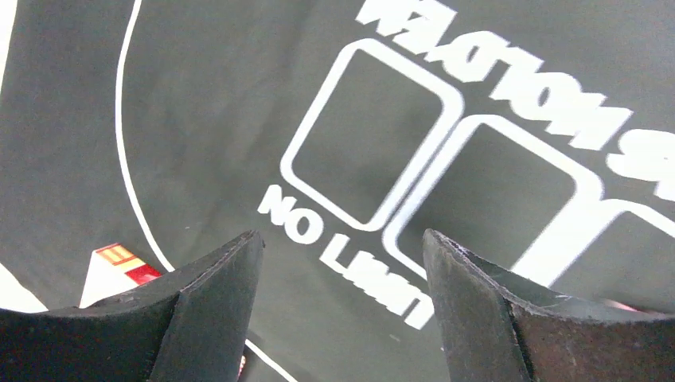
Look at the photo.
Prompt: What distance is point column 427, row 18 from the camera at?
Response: The camera is separated from point column 427, row 18 by 181 mm.

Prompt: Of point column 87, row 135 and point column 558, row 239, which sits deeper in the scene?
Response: From the camera's viewpoint, the farther of point column 87, row 135 and point column 558, row 239 is point column 87, row 135.

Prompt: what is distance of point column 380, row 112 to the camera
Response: The distance from the camera to point column 380, row 112 comes out to 196 mm.

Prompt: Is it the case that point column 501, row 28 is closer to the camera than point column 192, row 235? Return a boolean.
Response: True

